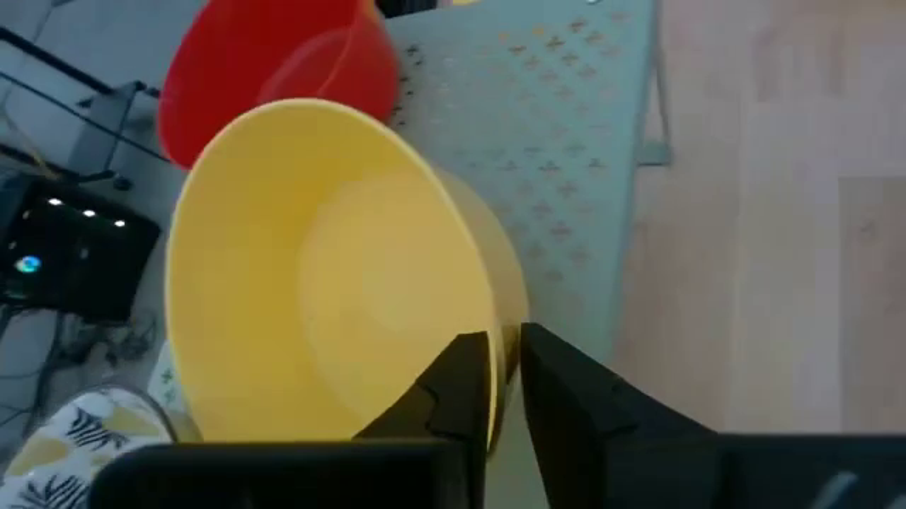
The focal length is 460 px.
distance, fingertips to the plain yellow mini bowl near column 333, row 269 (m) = 0.072
